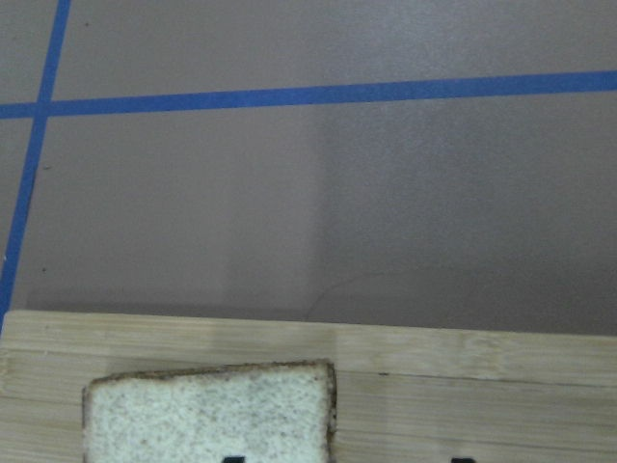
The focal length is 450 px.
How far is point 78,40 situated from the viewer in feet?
0.92

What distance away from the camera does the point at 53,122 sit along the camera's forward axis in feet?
0.89

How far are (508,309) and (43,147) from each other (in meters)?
0.27

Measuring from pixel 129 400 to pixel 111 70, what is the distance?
19.3 cm

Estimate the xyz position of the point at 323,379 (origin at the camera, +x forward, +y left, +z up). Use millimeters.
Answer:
(176, -5, -59)

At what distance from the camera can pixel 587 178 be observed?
199mm

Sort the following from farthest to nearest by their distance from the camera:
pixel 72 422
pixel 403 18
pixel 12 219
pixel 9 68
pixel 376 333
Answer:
pixel 9 68 > pixel 12 219 > pixel 403 18 > pixel 72 422 > pixel 376 333

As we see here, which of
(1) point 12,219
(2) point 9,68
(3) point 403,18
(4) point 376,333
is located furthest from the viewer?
(2) point 9,68

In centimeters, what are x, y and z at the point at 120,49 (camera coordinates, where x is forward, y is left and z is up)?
(27.2, 11.6, 11.0)

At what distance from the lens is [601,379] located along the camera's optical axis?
0.17 metres

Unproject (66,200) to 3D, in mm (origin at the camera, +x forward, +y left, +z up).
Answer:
(257, 140, 17)

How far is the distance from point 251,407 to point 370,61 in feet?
0.58

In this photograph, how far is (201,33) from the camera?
0.857ft

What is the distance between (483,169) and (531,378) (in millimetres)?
94

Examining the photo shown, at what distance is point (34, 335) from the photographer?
0.22 meters

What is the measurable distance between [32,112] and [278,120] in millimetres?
160

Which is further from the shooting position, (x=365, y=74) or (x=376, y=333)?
(x=365, y=74)

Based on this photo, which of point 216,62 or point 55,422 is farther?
point 216,62

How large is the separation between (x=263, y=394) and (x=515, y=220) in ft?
0.44

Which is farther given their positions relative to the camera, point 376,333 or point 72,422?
point 72,422

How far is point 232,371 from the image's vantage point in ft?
0.60

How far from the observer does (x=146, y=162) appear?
0.25 metres

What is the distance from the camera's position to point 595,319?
18.6 centimetres
